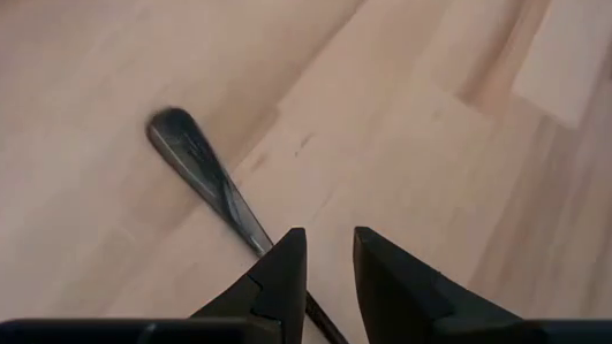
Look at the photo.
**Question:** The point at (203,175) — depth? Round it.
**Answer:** roughly 15 cm

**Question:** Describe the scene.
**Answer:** A dark, slender object that looks like a utensil handle lies on a pale wooden surface made of joined strips. Its lower end runs behind the black gripper fingers at the bottom of the view. Nothing else is lying on the visible part of the surface.

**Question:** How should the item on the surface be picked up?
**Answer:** Grip across its narrow shaft

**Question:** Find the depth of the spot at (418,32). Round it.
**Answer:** roughly 21 cm

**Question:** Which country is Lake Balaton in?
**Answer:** Hungary

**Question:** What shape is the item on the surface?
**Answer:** It is long and thin, with a wider, rounded end.

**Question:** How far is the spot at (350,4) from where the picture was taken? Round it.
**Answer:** roughly 21 cm

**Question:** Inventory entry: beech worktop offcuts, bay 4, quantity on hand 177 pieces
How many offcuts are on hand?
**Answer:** 177 pieces

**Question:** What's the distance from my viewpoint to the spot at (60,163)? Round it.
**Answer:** roughly 14 cm

